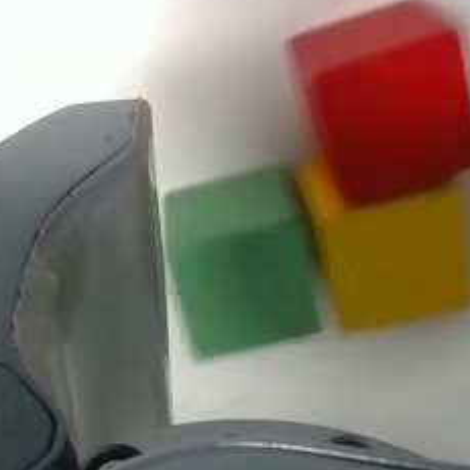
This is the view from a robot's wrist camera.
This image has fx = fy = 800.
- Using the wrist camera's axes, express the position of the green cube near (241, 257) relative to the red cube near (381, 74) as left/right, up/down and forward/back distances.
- left: 0.033 meters, then down: 0.049 meters, then forward: 0.024 meters
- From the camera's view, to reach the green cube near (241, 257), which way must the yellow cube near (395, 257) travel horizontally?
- left
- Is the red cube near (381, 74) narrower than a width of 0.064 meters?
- yep
